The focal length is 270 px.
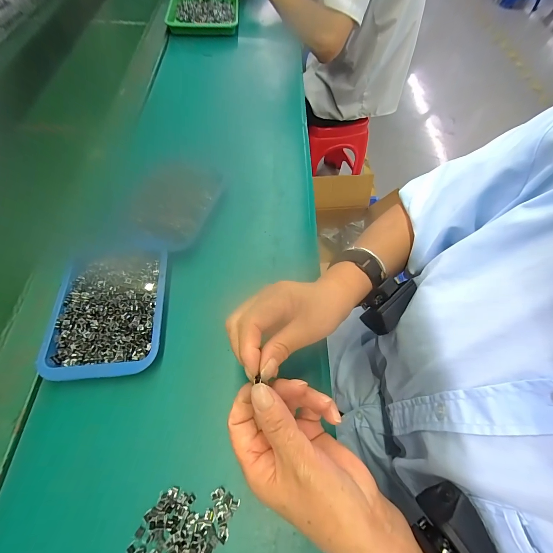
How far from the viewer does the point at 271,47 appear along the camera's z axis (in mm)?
617

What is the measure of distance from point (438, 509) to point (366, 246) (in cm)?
23.7

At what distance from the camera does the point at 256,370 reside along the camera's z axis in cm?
20.3

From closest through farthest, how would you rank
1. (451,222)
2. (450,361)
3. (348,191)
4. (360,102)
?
(450,361), (451,222), (360,102), (348,191)

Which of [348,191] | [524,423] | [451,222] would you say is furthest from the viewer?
[348,191]

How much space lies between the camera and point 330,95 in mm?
932

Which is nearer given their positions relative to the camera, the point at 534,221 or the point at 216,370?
the point at 534,221

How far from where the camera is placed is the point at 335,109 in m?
0.954

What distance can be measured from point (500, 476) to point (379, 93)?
1.055 m

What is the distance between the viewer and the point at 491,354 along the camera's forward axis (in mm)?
191

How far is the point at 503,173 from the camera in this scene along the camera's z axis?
204 millimetres

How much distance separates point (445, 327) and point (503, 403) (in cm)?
7.1

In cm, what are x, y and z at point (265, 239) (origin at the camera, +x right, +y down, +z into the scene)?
(-1.5, -5.1, 38.0)

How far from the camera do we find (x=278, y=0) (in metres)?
0.718

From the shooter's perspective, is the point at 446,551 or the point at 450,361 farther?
the point at 450,361

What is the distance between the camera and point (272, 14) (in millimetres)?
687

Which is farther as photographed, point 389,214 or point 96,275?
point 389,214

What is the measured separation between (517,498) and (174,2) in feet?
3.408

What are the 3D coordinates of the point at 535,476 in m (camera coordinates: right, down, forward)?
(0.143, 0.111, 0.151)

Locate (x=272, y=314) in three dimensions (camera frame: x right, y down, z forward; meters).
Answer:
(-0.003, 0.030, 0.215)

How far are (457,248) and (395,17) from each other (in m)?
0.842

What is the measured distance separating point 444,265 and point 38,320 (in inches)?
17.28

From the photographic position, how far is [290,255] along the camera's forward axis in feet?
1.184
